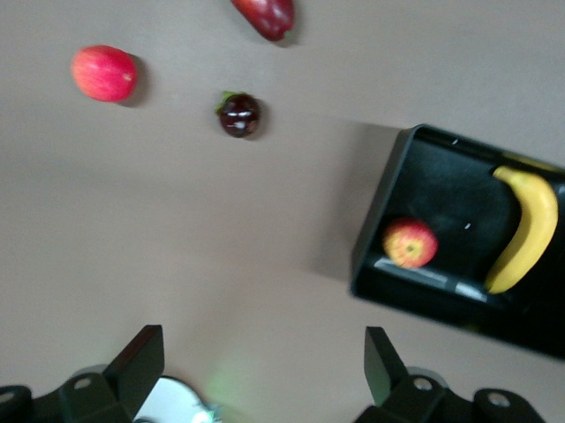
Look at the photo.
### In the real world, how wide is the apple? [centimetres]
~7.4 cm

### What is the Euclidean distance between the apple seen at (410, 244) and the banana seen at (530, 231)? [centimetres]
~17.4 cm

